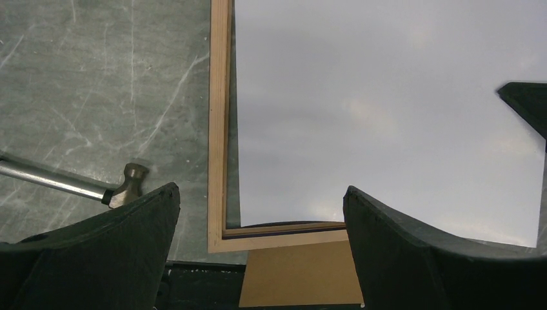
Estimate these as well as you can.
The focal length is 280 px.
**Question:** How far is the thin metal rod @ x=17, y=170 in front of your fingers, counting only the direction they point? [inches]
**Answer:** 2.5 in

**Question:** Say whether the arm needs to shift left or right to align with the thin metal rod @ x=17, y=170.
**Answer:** left

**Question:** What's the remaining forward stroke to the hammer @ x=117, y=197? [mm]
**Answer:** 57 mm

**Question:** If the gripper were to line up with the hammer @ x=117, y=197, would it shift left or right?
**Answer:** left

